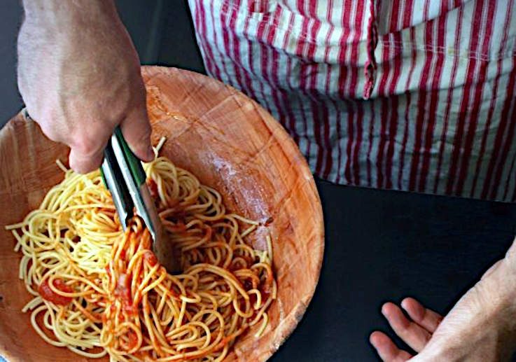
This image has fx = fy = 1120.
1. Measure the straight-line distance from the metal tongs at column 134, row 194 to the surface at column 218, row 113. Measure in cm. Reply in plain English.
Somewhere around 17.5 cm.
2. How far is the surface at column 108, row 111 located from the surface at column 32, row 38? Measure in cm. Reply in plain English.
Around 9.0 cm.
3. Depth to the surface at column 32, row 38, please. Measure in cm. Reply in plain English.
Around 95.3 cm.
4. Are the camera and the metal tongs at column 134, row 194 separated by more than 200 cm?
No
